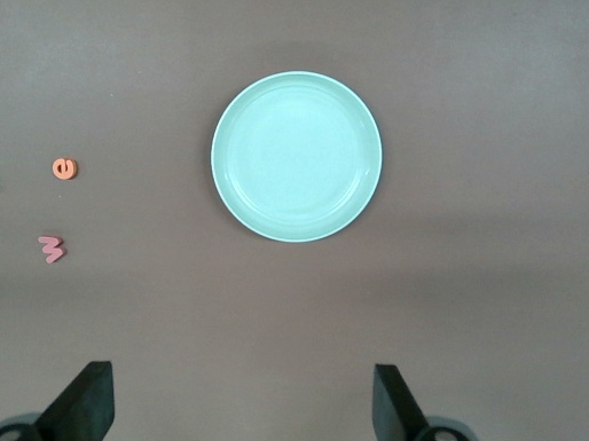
How far back from the lens is the spot at x=297, y=23? (Unit: centimeters)
about 50.4 centimetres
If I drew a straight line from the spot at x=297, y=23 to the spot at x=406, y=171, how long would it be? (Unit: centimeters)
about 21.8 centimetres
Please give distance of the spot at x=465, y=130 from the spot at x=248, y=331. (Unit: centimeters)
about 37.4 centimetres
Please report the distance between the lens and the spot at x=378, y=97. (Unit: centimeters)
about 52.8 centimetres
What depth would a depth sensor at the camera report for the spot at x=406, y=171? (Unit: centimeters)
about 55.0 centimetres
Is distance camera to the spot at x=465, y=130 smaller than 30 centimetres? Answer yes or no.
no
Say how far the spot at x=314, y=375 is from the spot at x=378, y=97. (Unit: centimeters)
about 37.2 centimetres
What distance separates the spot at x=314, y=375 from the camera? (Unit: centimeters)
about 60.7 centimetres
